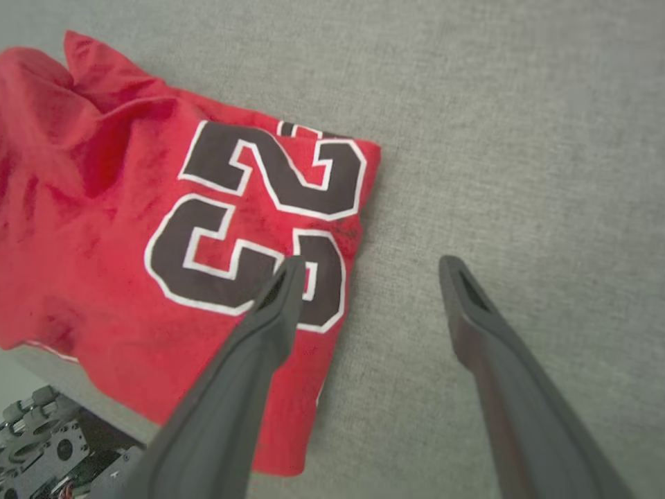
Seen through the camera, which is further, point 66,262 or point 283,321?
point 66,262

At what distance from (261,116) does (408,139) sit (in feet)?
0.258

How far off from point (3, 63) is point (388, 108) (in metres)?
0.191

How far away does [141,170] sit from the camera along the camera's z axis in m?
0.162

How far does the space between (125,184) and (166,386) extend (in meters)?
0.091

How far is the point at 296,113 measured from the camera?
18.6 centimetres

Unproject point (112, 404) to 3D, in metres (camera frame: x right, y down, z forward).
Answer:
(-0.124, 0.087, 0.202)

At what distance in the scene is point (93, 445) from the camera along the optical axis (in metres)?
0.412

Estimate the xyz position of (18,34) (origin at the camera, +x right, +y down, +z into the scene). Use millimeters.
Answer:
(-258, -177, 286)

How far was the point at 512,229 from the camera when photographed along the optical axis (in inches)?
5.60

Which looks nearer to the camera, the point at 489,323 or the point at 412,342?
the point at 489,323

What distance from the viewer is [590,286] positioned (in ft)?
0.427

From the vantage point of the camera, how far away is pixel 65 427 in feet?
1.392

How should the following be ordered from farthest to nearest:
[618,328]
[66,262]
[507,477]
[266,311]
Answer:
[66,262]
[618,328]
[266,311]
[507,477]

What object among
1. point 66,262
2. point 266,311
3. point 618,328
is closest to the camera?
point 266,311

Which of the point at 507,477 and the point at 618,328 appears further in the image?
the point at 618,328

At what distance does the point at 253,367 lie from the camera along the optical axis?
0.244ft

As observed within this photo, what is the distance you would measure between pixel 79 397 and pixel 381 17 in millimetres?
283

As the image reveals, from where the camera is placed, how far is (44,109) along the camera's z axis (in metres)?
0.168

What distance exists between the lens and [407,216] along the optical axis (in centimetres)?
15.7

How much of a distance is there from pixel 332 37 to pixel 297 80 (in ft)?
0.108

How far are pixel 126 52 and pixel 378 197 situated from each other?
0.209m

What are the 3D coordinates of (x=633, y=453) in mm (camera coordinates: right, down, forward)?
(118, 81, 118)
